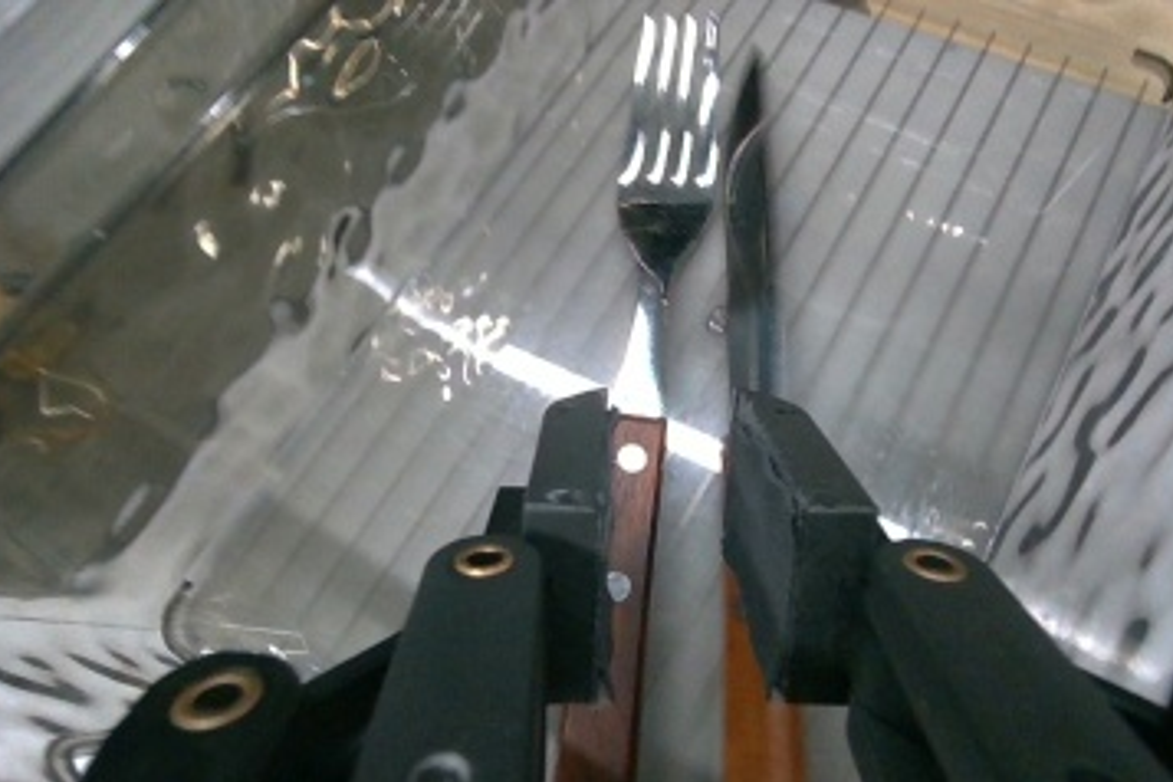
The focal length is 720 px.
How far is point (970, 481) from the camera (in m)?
0.157
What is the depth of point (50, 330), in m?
0.103
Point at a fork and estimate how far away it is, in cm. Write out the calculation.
Location: (668, 175)
Opposite edges: (619, 208), (707, 218)
Size in pixels = √((707 − 619)² + (218 − 208)²) = 89 px
Physical size ≈ 2.3 cm
Depth = focal length × physical size ÷ size in pixels = 720 × 2.3 ÷ 89 = 18.6 cm
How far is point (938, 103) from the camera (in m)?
0.192
